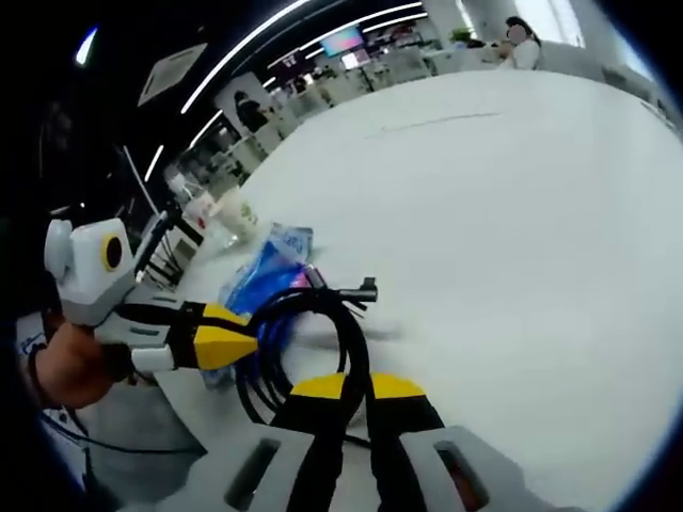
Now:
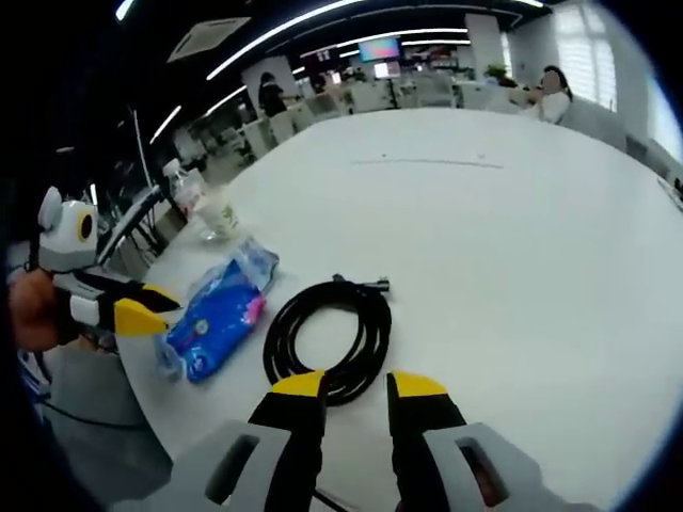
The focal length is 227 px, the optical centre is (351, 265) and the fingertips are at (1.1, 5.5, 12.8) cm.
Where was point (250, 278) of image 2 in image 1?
[288, 257]
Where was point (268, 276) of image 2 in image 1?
[305, 252]
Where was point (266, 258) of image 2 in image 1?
[299, 235]
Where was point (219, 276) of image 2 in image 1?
[253, 267]
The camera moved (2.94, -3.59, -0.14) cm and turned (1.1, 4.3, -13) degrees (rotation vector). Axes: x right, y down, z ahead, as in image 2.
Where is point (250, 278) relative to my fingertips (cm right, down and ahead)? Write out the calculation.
Same point in image 1: (288, 257)
Lens distortion: small
Corrected for the turn = (288, 257) rotated by (-1.1, -4.3, 13) degrees = (272, 245)
Parallax in y = 245 - 278 = -33 px
Pixels from centre = 245 - 265 = -20 px
Depth = (focal length * move down - pixels from centre * move ahead) / parallax = (227 * (-3.59) - (-20) * (-0.14)) / (-33) = (-814.93 - 2.8) / (-33) = -817.73 / (-33) = 24.8 cm
Right of the camera ~ -11.9 cm
Down from the camera ~ 1.5 cm
Offset = (right, down, depth) - fingertips = (-11.9, 1.5, 24.8) - (1.1, 5.5, 12.8) = (-13.0, -4.0, 12.0) cm
Between the fingers? no
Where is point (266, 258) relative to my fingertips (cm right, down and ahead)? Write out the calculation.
Same point in image 1: (299, 235)
Lens distortion: small
Corrected for the turn = (299, 235) rotated by (-1.1, -4.3, 13) degrees = (289, 226)
Parallax in y = 226 - 258 = -32 px
Pixels from centre = 226 - 265 = -39 px
Depth = (focal length * move down - pixels from centre * move ahead) / parallax = (227 * (-3.59) - (-39) * (-0.14)) / (-32) = (-814.93 - 5.46) / (-32) = -820.39 / (-32) = 25.6 cm
Right of the camera ~ -10.1 cm
Down from the camera ~ -0.9 cm
Offset = (right, down, depth) - fingertips = (-10.1, -0.9, 25.6) - (1.1, 5.5, 12.8) = (-11.2, -6.4, 12.8) cm
Between the fingers? no
